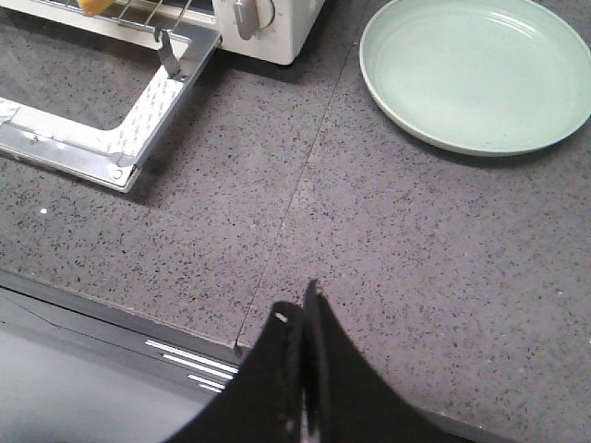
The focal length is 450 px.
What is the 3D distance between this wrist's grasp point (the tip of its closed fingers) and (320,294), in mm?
181

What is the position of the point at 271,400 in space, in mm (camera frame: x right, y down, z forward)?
(-3, 30, 71)

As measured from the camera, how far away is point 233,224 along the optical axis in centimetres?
34.2

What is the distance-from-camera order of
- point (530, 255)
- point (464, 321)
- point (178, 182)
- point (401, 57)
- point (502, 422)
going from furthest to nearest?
point (401, 57)
point (178, 182)
point (530, 255)
point (464, 321)
point (502, 422)

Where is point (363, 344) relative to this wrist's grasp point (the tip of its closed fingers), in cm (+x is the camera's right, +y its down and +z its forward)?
(4.3, 5.6, 18.2)

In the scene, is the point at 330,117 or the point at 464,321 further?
the point at 330,117

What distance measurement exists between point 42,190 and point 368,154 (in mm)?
260

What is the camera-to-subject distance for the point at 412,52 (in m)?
0.42

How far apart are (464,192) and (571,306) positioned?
106 millimetres

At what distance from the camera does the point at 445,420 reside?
0.28m

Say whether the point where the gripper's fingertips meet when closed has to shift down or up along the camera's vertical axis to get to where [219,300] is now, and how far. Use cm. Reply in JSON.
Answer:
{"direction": "down", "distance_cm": 3.0}

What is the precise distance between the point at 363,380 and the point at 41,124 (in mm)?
350

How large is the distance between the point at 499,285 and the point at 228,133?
0.24 meters

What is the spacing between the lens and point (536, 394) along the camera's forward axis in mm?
283

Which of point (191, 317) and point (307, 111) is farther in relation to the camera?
point (307, 111)

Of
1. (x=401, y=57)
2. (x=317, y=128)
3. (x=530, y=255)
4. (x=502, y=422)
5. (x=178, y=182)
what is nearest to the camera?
(x=502, y=422)

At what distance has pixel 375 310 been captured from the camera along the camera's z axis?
0.31 meters

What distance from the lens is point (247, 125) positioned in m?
0.39

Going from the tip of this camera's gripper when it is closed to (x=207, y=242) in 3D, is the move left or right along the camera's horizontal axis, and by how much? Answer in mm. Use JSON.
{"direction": "left", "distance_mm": 66}

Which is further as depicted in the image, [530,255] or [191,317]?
[530,255]

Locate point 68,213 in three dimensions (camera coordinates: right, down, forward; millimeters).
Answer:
(-170, 2, 348)

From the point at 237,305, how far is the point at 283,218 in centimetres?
7.5

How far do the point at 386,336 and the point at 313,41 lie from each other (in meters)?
0.28

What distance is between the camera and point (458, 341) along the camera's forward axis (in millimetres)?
299

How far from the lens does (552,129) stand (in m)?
0.36

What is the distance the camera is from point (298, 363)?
8.9 cm

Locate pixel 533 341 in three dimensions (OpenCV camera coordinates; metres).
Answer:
(0.157, 0.085, 0.299)
